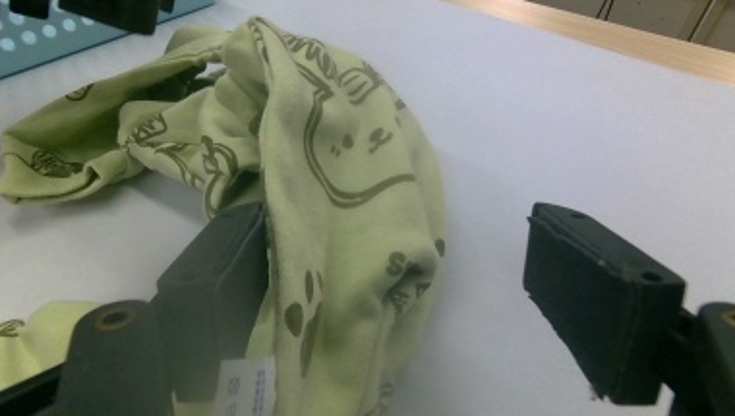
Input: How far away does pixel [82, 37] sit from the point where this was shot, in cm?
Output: 34.0 centimetres
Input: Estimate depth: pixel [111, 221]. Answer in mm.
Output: 207 millimetres
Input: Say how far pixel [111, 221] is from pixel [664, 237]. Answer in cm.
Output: 26.7 centimetres
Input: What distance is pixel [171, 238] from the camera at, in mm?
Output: 196 millimetres
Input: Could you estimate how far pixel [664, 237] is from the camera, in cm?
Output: 19.7 centimetres
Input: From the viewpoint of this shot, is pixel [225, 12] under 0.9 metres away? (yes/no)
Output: yes
